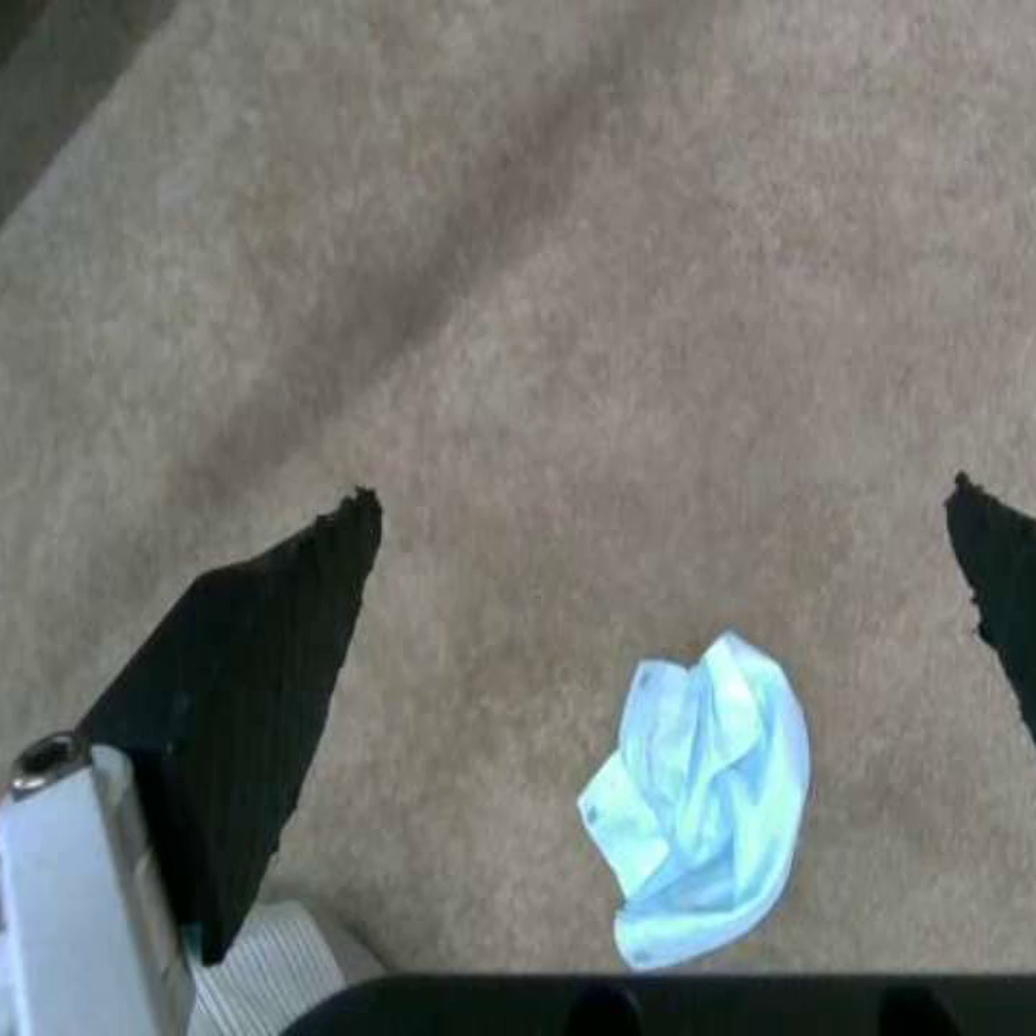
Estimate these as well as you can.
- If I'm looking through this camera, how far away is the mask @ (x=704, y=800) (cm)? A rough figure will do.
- Estimated at 31 cm.
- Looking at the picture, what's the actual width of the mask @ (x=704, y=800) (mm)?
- Looks like 113 mm.
